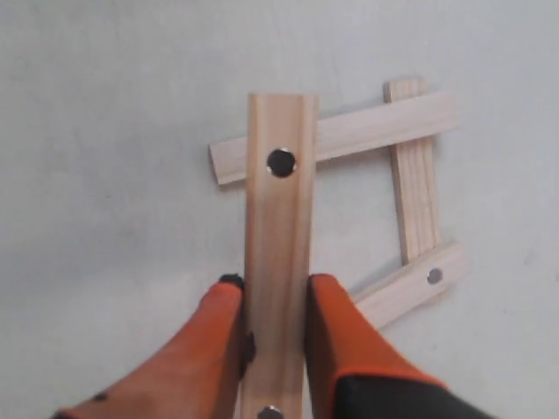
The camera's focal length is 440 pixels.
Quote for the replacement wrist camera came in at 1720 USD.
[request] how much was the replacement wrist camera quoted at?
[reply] The replacement wrist camera was quoted at 1720 USD.
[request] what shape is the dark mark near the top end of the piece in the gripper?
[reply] Round, like a circle.
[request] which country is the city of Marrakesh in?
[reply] Marrakesh is in Morocco.
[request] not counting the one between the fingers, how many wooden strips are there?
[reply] There are three other wooden strips.
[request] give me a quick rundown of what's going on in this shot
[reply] A gripper with orange-red fingers is holding a flat piece of pale wood upright in the frame. More pale wooden pieces lie on a plain greyish surface behind it, some overlapping each other.
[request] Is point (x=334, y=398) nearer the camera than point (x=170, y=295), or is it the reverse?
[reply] point (x=334, y=398)
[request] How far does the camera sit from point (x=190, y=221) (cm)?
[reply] roughly 18.4 centimeters
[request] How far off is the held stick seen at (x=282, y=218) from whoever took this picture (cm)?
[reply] roughly 10.4 centimeters
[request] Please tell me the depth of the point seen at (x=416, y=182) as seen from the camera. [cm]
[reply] roughly 20.4 centimeters
